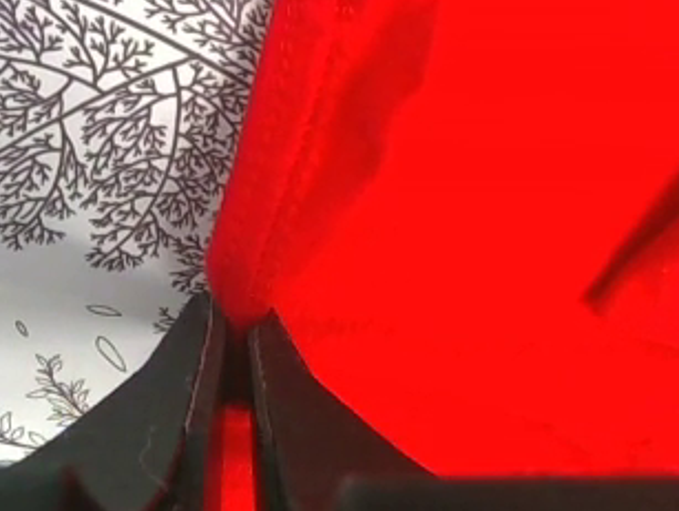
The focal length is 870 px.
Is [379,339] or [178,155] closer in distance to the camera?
[178,155]

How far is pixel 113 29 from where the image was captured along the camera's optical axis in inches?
4.68

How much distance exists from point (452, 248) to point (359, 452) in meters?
0.074

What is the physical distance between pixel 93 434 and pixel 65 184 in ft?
0.184

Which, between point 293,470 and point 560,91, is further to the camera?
point 560,91

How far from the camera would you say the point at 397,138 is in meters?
0.139

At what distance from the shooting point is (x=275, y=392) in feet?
0.329

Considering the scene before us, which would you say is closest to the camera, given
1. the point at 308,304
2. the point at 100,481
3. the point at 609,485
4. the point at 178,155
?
the point at 609,485

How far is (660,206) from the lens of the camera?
6.18 inches

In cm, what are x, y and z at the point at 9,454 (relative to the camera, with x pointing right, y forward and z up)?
(-6.2, 15.8, -3.7)

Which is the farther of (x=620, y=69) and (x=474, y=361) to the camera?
(x=474, y=361)

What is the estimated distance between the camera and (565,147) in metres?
0.146

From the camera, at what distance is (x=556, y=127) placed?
0.470ft

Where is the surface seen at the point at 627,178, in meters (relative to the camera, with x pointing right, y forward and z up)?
(0.048, 0.152, 0.013)

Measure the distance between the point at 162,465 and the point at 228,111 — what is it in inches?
2.59

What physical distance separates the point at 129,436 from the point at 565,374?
0.112m

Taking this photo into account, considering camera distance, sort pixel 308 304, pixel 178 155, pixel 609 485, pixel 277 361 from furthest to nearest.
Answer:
pixel 308 304 > pixel 178 155 > pixel 277 361 > pixel 609 485

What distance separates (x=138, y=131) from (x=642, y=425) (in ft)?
0.406

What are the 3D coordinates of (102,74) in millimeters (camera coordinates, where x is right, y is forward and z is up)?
(-34, 122, 26)

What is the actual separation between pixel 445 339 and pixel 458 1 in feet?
0.209

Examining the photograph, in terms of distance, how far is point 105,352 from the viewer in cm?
15.0

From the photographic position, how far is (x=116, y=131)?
127 millimetres

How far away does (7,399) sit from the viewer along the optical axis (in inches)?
5.95
